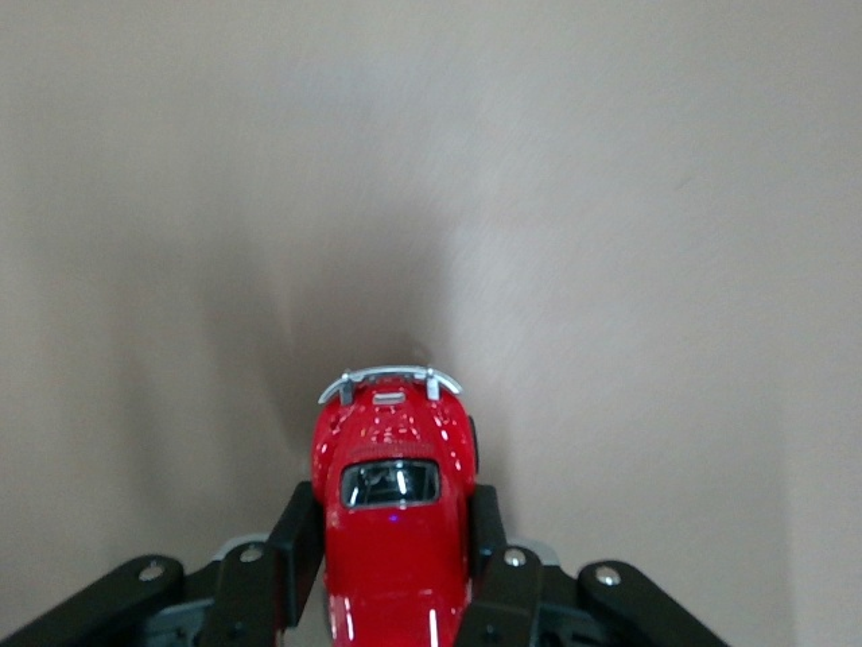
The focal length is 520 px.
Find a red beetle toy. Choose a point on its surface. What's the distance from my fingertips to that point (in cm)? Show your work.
Where the fingertips would meet: at (399, 515), depth ≈ 16.4 cm
Red beetle toy: at (393, 518), depth ≈ 12.8 cm
Forward = object depth − fingertip depth = 12.8 − 16.4 = -3.6 cm
Right of the fingertips ≈ 0.1 cm
Down from the fingertips ≈ -1.2 cm
Distance = √(forward² + right² + down²) = √((-3.6)² + 0.1² + (-1.2)²) = 3.8 cm
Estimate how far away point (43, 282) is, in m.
0.161
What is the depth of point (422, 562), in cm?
12.7
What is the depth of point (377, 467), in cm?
13.1
